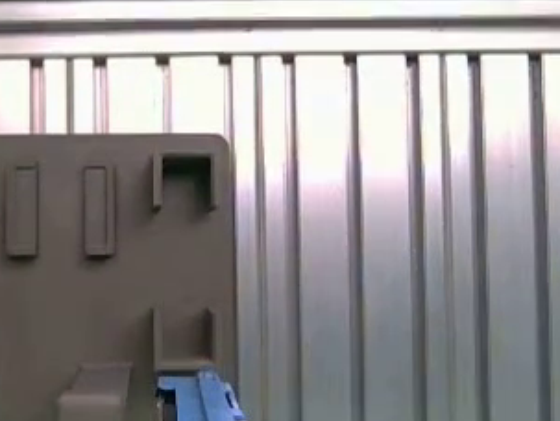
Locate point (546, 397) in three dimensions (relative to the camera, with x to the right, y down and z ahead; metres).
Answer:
(0.166, 0.119, 0.487)

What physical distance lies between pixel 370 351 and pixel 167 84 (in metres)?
0.211

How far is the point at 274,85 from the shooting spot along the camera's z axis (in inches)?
18.46

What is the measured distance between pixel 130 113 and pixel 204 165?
2.40 inches

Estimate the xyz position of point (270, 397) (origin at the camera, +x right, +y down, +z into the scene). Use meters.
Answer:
(-0.006, 0.117, 0.457)

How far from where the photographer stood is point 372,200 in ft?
1.559

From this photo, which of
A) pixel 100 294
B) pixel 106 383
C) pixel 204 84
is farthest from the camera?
pixel 204 84

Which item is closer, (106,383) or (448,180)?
(106,383)

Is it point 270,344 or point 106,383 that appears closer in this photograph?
point 106,383

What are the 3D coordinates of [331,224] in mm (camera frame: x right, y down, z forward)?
(31, 9, 470)

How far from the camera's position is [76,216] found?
1.416 ft

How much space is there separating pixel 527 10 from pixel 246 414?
31.2 cm

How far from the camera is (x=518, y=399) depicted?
1.589 ft

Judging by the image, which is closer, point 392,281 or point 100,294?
point 100,294

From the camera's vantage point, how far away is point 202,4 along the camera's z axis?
0.462 m

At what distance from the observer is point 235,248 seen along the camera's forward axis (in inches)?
18.00

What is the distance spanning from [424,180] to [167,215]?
0.164m

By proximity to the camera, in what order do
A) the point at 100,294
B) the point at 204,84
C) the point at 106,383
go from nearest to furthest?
the point at 106,383, the point at 100,294, the point at 204,84

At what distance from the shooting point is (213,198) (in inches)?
17.09

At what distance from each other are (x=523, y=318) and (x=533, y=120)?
0.126m

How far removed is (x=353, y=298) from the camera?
0.470 m

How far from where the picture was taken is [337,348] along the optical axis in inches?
18.36

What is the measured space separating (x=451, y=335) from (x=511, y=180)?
4.15 inches
